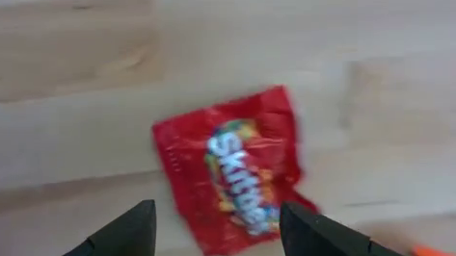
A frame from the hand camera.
[INFO] the red candy packet seen at (225, 143) breadth: 6.4cm.
[INFO] the red candy packet seen at (225, 143) camera range: 15.0cm.
